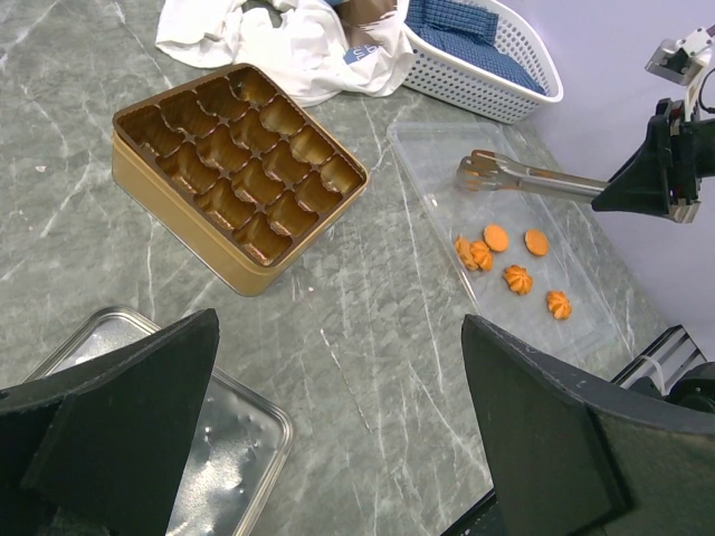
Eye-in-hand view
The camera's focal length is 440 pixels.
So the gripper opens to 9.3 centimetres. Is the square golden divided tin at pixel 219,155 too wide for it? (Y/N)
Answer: Y
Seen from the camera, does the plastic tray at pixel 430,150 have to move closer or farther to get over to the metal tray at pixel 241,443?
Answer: Closer
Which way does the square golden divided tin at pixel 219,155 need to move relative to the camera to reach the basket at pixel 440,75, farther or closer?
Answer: Farther
